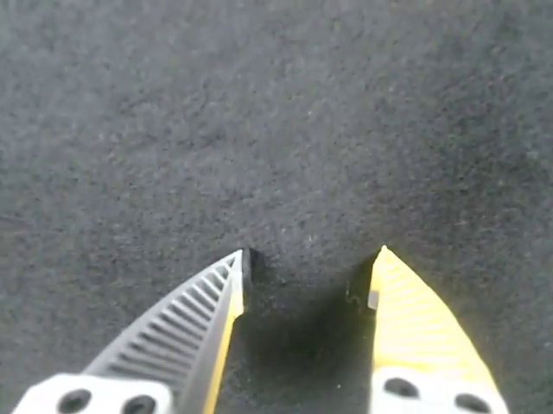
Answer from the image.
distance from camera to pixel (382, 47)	97 millimeters.
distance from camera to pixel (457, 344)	81 millimeters.
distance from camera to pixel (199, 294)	97 millimeters.
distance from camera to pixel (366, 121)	104 millimeters.
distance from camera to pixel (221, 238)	117 millimeters.
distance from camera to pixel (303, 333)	128 millimeters.
